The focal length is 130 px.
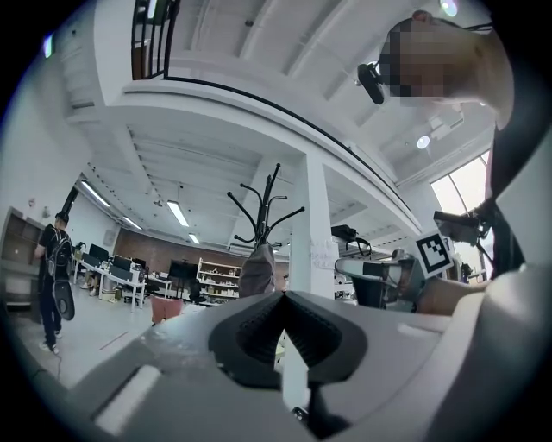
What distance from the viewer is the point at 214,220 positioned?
10.533 ft

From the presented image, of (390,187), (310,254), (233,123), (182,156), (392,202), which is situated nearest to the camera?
(310,254)

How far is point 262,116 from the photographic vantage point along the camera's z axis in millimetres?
1102

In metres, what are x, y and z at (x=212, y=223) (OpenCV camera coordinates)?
(-1.776, 0.017, 3.350)

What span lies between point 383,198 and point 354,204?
547mm

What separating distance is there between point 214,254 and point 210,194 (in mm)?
3058

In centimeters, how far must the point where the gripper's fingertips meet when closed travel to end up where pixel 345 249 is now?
120.8

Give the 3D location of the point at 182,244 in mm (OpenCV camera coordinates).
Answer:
(-3490, 816, 4136)

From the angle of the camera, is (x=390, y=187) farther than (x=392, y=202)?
Yes

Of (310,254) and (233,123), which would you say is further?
(233,123)

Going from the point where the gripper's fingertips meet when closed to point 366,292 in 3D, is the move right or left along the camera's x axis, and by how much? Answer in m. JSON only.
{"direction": "right", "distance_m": 0.149}

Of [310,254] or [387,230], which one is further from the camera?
[387,230]

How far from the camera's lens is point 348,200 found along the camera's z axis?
86.96 inches

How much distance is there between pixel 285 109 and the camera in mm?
1716

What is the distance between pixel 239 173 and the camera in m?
1.79

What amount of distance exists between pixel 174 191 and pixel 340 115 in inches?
167.89

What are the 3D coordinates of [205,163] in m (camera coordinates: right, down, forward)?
(-1.017, -0.837, 1.619)

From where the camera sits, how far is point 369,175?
5.419 feet

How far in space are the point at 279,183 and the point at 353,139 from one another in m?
3.08

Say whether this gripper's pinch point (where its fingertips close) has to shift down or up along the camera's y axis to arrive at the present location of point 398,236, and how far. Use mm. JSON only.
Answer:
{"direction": "down", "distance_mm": 370}

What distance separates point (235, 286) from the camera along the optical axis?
4469mm

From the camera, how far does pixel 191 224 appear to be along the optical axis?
11.462ft

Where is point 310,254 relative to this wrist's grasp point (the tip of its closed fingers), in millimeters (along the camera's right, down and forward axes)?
(202, 152, 704)

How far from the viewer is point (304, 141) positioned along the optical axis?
1276mm

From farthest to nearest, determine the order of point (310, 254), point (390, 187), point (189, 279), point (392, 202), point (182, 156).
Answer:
point (189, 279)
point (390, 187)
point (392, 202)
point (182, 156)
point (310, 254)

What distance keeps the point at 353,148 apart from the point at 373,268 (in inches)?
169.83

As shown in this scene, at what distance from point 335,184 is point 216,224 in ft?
10.22
